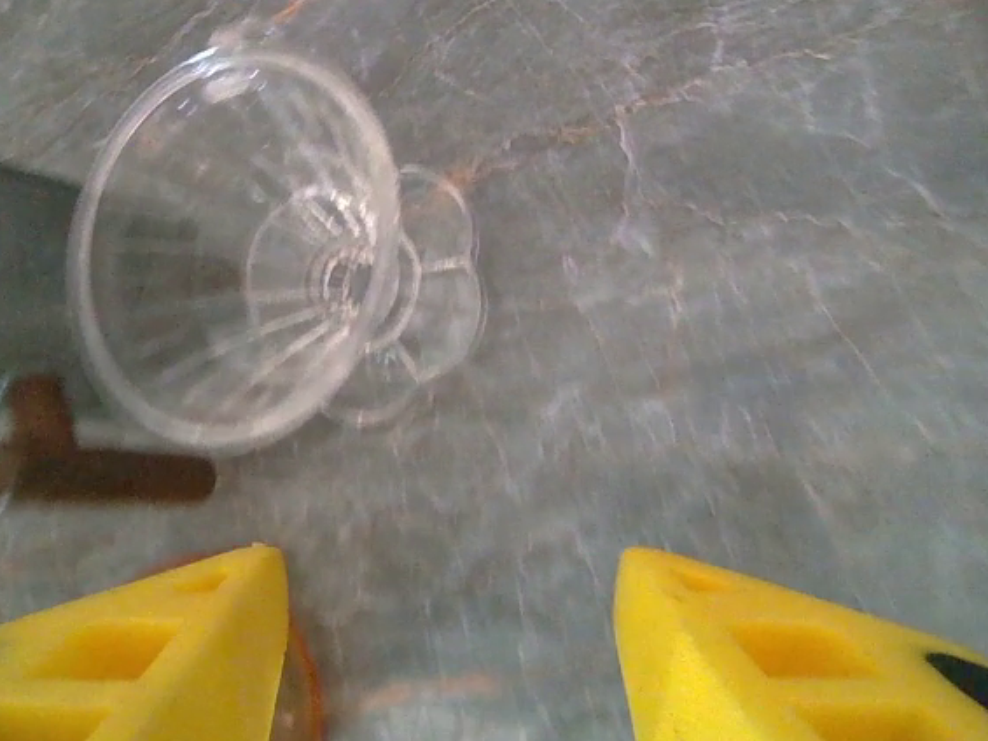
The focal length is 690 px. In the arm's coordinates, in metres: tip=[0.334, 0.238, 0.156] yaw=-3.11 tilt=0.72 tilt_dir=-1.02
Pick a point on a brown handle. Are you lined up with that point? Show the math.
Brown handle: pixel (102, 472)
Spot straight below the gripper: (621, 495)
Offset right in the picture: about -0.144 m
Offset up in the picture: about 0.008 m
Picture right, in the arm's axes = (cos(yaw), sin(yaw)) = (cos(-3.11), sin(-3.11)) = (-1.000, -0.032)
Picture up, in the arm's axes = (-sin(yaw), cos(yaw)) = (0.032, -1.000)
Move = offset right * picture right + offset up * picture up = -0.144 * (-1.000, -0.032) + 0.008 * (0.032, -1.000) = (0.144, -0.003) m
Target = tip + move = (0.334, 0.238) + (0.144, -0.003) = (0.478, 0.235) m
Distance to move = sqrt(0.144^2 + (-0.003)^2) = 0.144 m
Lined up (within 0.02 m)? 0.144 >= 0.02, so no
